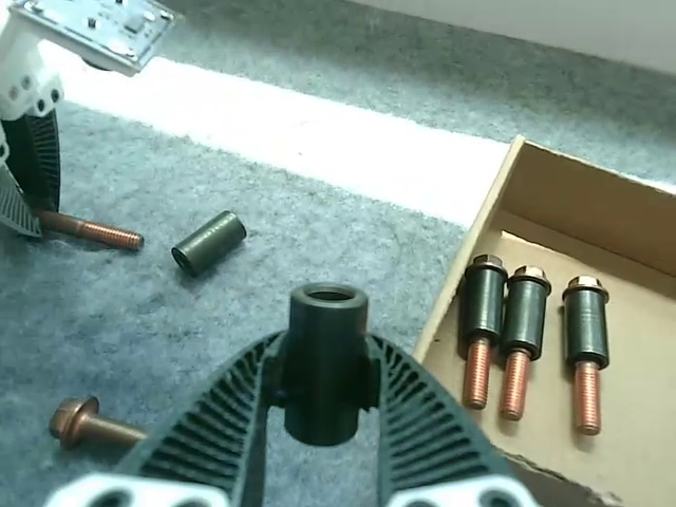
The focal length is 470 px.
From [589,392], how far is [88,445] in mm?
205

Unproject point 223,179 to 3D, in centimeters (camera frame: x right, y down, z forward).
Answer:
(-7.4, -4.4, 27.8)

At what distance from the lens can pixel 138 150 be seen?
11.28 inches

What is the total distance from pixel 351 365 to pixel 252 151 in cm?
21.0

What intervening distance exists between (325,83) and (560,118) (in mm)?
170

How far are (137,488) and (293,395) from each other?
0.164ft

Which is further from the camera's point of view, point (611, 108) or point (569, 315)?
point (611, 108)

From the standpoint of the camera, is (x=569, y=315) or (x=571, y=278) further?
(x=571, y=278)

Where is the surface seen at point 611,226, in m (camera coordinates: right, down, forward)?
(0.139, -0.015, 0.255)

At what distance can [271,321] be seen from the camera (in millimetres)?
224

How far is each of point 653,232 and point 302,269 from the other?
181 mm

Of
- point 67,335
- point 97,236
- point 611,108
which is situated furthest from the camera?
point 611,108

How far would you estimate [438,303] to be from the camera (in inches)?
7.01

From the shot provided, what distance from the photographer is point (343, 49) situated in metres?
0.376

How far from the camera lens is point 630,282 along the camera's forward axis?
255mm

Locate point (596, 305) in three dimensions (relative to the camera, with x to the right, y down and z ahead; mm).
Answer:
(114, 24, 223)

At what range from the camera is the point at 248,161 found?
0.949 feet

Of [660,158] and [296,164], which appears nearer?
[296,164]

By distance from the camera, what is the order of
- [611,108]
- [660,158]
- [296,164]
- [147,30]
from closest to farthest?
[147,30] → [296,164] → [660,158] → [611,108]

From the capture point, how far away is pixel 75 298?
22.4cm

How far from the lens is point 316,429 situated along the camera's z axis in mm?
115

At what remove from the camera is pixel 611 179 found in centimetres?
23.6

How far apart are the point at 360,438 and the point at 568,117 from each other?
0.275 meters
